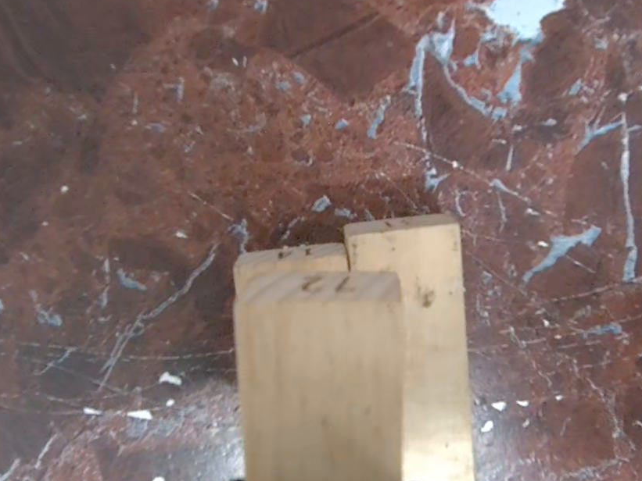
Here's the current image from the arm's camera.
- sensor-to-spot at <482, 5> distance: 0.119 m
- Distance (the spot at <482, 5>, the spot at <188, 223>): 0.084 m
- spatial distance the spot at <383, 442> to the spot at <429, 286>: 0.041 m
